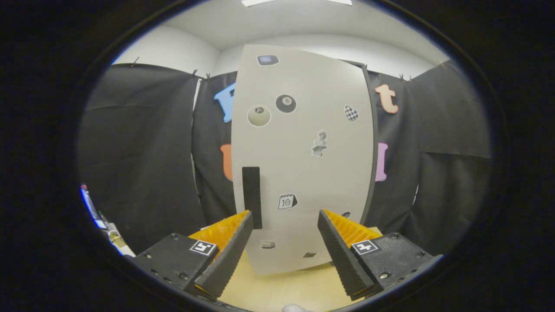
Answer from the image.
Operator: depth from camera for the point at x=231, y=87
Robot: around 109.4 cm
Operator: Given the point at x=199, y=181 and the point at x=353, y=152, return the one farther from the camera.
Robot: the point at x=199, y=181
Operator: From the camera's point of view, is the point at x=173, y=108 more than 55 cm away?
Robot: yes
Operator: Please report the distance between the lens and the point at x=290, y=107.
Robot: around 26.6 cm
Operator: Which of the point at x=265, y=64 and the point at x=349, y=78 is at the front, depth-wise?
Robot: the point at x=265, y=64
